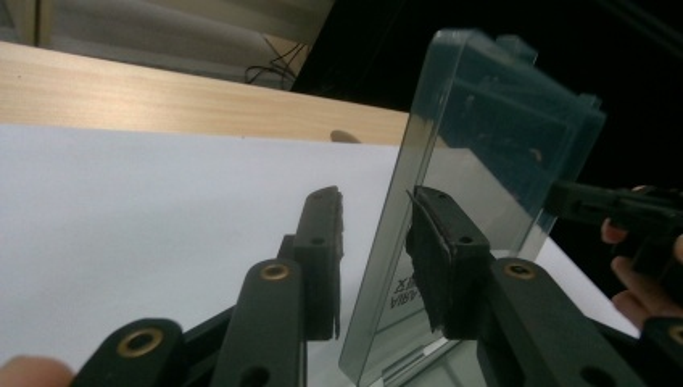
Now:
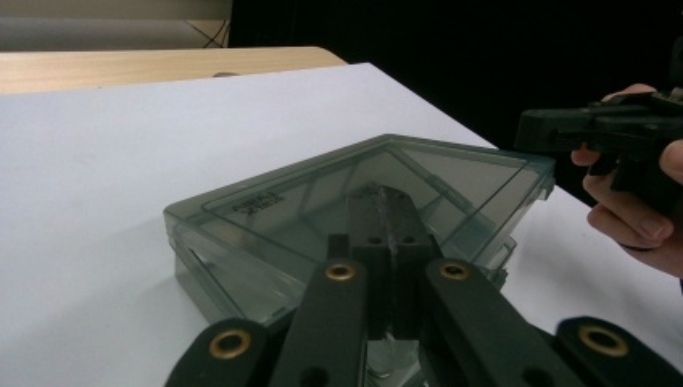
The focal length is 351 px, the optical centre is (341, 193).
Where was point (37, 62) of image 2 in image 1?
[177, 85]
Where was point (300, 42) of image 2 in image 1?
[369, 86]
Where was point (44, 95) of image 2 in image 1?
[193, 140]
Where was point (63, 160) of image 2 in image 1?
[210, 236]
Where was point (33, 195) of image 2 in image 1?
[181, 286]
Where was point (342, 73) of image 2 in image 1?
[448, 157]
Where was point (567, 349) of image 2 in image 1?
on the gripper
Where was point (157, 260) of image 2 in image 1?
out of view
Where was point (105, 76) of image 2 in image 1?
[235, 114]
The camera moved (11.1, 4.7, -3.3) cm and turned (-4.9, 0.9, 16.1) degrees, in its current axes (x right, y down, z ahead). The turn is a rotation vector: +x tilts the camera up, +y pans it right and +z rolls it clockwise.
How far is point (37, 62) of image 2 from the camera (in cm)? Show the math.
Match in image 1: (177, 85)
Lens distortion: small
Without the rotation = (177, 85) rotated by (4.9, -0.9, -16.1) degrees = (137, 103)
Disparity in x = 137 - 37 = 100 px
Pixels from centre = 137 - 341 = -204 px
Depth = (focal length · move right - pixels from centre · move ahead) / disparity = (351 · 11.1 - (-204) · (-3.3)) / 100 = (3896.1 - 673.2) / 100 = 3222.9 / 100 = 32.2 cm
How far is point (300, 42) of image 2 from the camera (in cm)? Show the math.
Match in image 1: (369, 86)
Lens distortion: small
Without the rotation = (369, 86) rotated by (4.9, -0.9, -16.1) degrees = (328, 50)
Disparity in x = 328 - 300 = 28 px
Pixels from centre = 328 - 341 = -13 px
Depth = (focal length · move right - pixels from centre · move ahead) / disparity = (351 · 11.1 - (-13) · (-3.3)) / 28 = (3896.1 - 42.9) / 28 = 3853.2 / 28 = 137.6 cm
